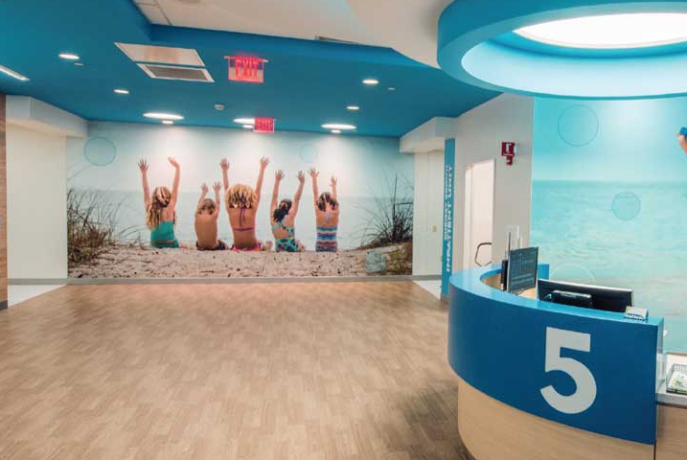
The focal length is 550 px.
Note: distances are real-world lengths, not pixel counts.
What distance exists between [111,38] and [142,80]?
1.78 meters

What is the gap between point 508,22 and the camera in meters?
2.99

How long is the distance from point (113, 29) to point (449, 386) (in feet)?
14.8

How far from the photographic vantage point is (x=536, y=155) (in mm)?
6394

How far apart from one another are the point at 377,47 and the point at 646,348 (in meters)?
4.46

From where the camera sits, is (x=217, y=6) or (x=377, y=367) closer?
(x=217, y=6)

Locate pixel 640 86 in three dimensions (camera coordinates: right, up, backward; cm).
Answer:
(226, 109, -406)

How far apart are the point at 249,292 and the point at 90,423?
6431 millimetres

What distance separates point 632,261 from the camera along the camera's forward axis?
6138 millimetres

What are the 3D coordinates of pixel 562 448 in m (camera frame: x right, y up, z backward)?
(1.12, -1.11, -2.66)

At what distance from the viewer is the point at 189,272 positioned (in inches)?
465

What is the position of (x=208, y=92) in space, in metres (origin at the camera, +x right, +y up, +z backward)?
(-1.89, 1.93, -8.00)

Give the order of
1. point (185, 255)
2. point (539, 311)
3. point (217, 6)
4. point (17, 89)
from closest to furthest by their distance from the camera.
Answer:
point (539, 311) < point (217, 6) < point (17, 89) < point (185, 255)

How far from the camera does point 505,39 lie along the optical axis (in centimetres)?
402

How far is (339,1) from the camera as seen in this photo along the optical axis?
431 centimetres

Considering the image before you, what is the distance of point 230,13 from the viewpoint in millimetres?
5168

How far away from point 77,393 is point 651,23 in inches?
208

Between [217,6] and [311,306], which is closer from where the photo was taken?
[217,6]

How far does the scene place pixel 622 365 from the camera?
243 centimetres

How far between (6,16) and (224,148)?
6.64 metres

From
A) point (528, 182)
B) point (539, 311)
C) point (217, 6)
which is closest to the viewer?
point (539, 311)

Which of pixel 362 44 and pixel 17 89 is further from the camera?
pixel 17 89

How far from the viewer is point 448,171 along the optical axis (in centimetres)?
947
